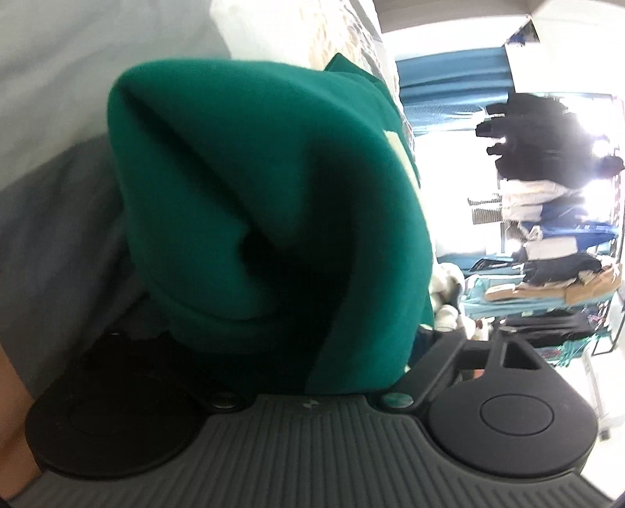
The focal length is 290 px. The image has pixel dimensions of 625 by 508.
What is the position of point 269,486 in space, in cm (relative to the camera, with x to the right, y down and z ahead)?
(-0.7, 4.0, 3.6)

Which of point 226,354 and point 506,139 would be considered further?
point 506,139

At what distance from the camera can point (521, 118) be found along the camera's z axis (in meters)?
1.113

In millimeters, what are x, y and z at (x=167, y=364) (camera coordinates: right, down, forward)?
(-42, 34, 72)

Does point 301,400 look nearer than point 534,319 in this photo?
Yes

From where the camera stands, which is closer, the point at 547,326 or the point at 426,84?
the point at 547,326

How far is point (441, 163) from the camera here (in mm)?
2165

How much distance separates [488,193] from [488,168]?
18.97 inches

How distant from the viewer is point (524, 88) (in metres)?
1.436

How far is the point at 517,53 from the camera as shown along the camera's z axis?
138.2 cm

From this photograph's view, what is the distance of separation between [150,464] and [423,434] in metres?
0.053

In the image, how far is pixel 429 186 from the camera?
2312 millimetres

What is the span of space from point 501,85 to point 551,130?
2.838 feet

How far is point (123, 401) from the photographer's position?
2.01 inches

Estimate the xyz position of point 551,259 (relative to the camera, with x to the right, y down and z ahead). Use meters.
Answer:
(1.311, 0.073, 1.210)

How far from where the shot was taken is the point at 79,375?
55mm

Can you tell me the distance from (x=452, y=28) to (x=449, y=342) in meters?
2.007

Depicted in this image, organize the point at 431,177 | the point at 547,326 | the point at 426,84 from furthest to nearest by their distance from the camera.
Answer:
1. the point at 431,177
2. the point at 426,84
3. the point at 547,326

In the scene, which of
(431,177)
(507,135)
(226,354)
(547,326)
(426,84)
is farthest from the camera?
(431,177)

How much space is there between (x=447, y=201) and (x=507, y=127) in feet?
3.769

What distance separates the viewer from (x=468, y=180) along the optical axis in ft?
6.960

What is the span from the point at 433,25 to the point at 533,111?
0.744 meters

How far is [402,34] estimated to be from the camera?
138.7 cm
